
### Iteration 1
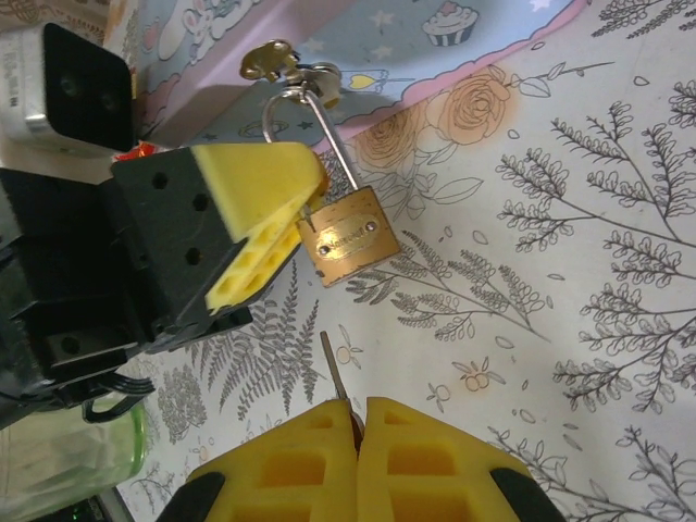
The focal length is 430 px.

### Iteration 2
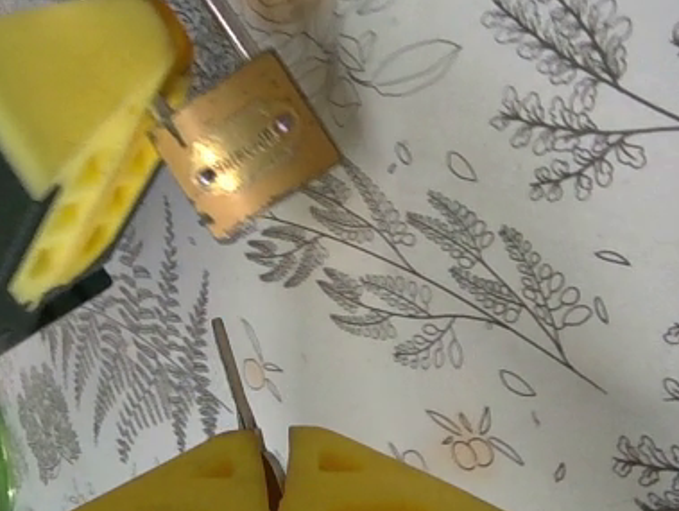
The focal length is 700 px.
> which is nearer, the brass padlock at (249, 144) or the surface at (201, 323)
The brass padlock at (249, 144).
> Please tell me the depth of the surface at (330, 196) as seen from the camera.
About 14.7 centimetres.
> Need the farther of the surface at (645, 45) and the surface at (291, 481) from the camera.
The surface at (645, 45).
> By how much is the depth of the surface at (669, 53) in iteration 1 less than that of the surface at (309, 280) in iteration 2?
4.0 centimetres.
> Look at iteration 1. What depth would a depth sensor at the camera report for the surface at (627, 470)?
About 11.4 centimetres.
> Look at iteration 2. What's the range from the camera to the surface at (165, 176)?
About 19.8 centimetres.
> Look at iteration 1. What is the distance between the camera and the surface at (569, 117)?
About 13.3 centimetres.
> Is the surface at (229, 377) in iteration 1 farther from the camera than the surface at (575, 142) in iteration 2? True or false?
True.
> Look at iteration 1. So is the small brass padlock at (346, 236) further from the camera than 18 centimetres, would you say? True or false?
False.
